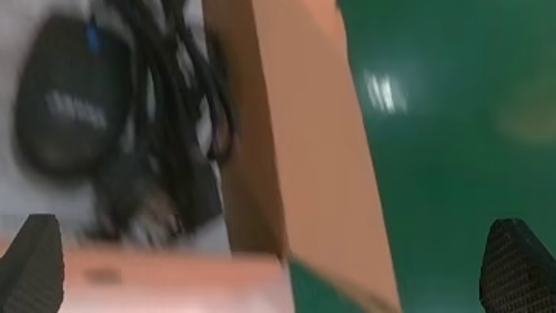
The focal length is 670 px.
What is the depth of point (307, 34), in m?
0.45
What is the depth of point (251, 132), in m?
0.38
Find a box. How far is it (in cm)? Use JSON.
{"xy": [301, 201], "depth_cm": 36.5}
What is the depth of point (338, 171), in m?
0.41
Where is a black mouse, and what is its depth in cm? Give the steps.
Pixel: (76, 79)
Edge pixels: (19, 86), (128, 113)
Apparent span = sqrt((128 - 19)**2 + (113 - 86)**2) = 112 px
Real span ~ 5.7 cm
Distance from the camera = focal length * real span / apparent span = 670 * 5.7 / 112 = 34.1 cm
